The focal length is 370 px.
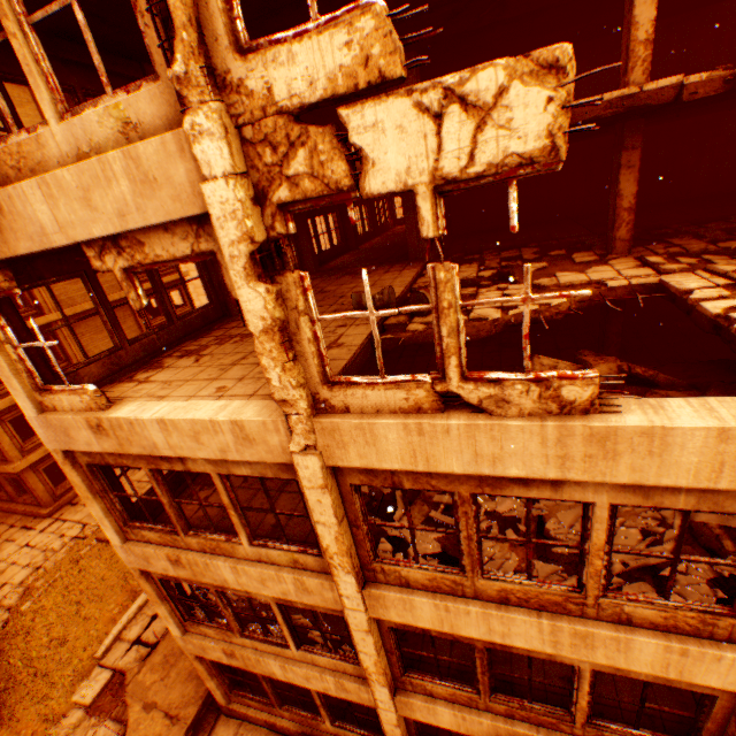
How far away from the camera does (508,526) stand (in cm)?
605

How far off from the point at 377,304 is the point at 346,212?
1199 cm

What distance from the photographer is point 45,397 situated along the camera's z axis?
5.88 m

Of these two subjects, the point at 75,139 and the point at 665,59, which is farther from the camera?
the point at 665,59

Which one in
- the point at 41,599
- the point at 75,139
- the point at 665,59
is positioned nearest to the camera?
the point at 75,139

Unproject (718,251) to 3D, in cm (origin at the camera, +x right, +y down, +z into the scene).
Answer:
(744, -248, 782)

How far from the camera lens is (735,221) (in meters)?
9.45

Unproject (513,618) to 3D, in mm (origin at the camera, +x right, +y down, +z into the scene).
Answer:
(1893, 3255, 4789)

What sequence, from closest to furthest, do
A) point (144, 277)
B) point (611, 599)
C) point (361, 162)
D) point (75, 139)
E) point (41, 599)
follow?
point (361, 162)
point (75, 139)
point (611, 599)
point (41, 599)
point (144, 277)

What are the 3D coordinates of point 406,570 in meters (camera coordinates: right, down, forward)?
(0.54, 2.87, 5.20)

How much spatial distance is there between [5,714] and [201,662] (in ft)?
27.7

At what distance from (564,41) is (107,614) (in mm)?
24914

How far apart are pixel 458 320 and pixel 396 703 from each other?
749 cm

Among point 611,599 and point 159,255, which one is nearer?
point 159,255

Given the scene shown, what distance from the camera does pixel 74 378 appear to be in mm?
6484

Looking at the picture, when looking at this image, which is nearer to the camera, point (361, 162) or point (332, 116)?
point (361, 162)

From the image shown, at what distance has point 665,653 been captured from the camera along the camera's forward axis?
4.29m

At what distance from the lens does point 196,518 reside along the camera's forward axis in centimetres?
759

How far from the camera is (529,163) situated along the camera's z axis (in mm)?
2725

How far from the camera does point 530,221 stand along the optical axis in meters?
15.7

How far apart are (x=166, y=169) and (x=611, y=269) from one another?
8239 millimetres

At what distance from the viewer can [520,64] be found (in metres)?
2.51

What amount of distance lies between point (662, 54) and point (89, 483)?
2041cm
